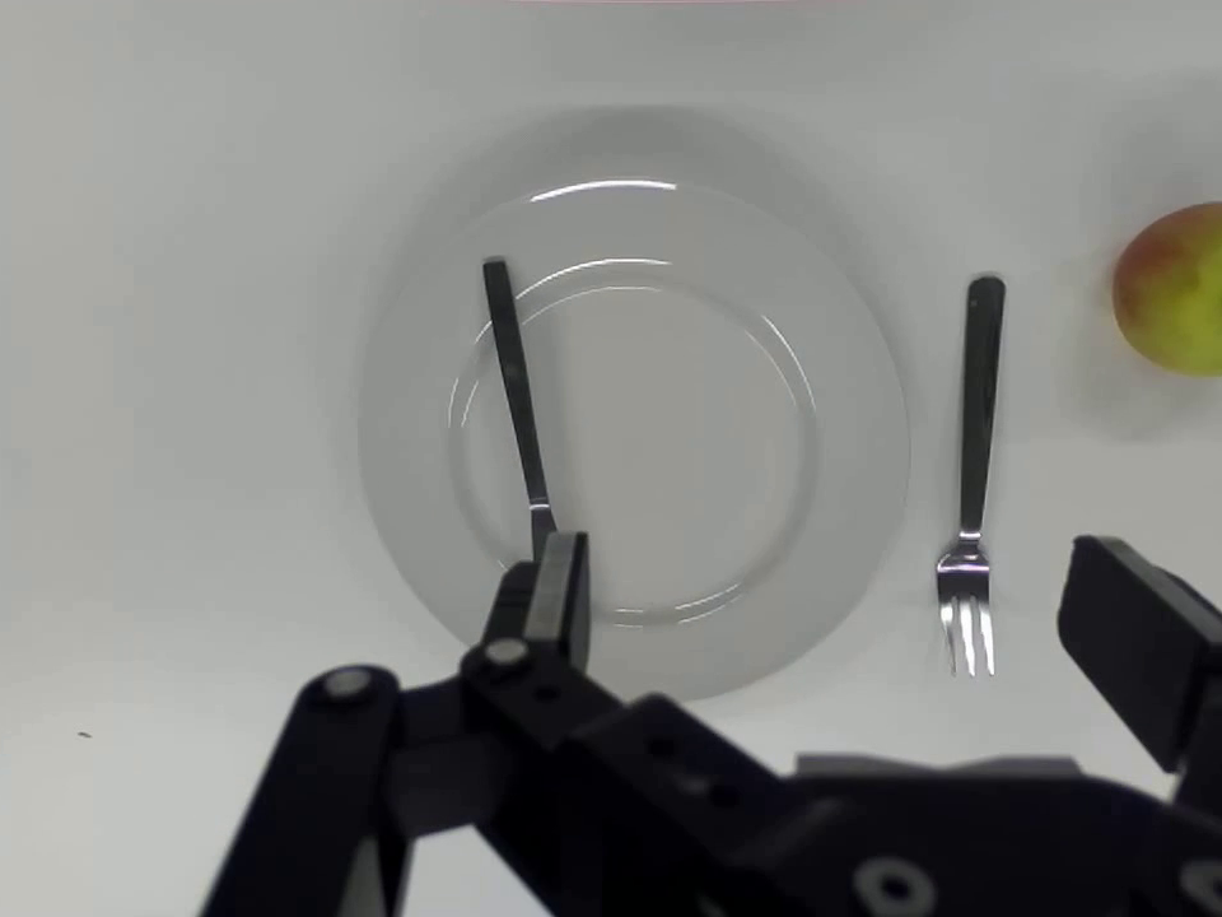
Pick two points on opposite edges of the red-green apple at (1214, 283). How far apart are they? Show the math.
Actual size ≈ 6.5 cm
Edges: (1214, 203), (1214, 376)
Size in the image = 376 − 203 = 173 px
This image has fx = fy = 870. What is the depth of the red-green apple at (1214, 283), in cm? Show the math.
Distance = focal length × actual size ÷ size in the image = 870 × 6.5 ÷ 173 = 32.7 cm
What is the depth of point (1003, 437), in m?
0.406
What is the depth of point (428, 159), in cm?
39.4
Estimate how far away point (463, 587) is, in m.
0.432
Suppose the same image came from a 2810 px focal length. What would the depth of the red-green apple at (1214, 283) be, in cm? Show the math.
Distance = focal length × actual size ÷ size in the image = 2810 × 6.5 ÷ 173 = 105.6 cm
